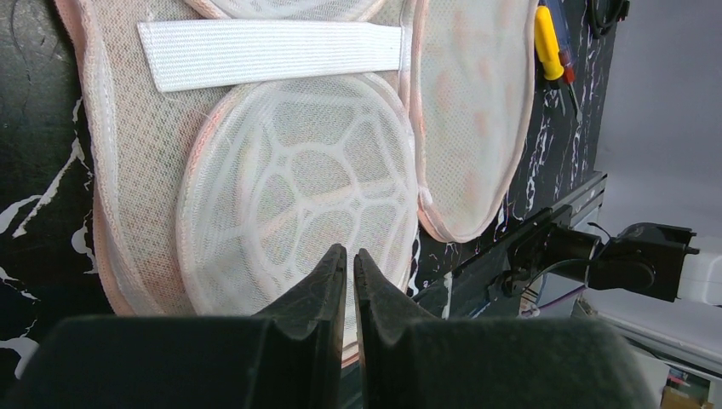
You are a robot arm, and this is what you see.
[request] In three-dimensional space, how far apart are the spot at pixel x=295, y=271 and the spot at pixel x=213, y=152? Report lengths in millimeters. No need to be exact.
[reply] 82
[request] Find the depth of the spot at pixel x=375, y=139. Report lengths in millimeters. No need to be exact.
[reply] 208
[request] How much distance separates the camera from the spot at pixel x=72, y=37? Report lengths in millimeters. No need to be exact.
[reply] 111
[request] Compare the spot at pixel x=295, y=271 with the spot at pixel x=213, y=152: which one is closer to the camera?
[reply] spot at pixel x=213, y=152
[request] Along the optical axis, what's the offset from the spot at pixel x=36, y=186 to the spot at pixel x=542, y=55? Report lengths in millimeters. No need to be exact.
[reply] 243
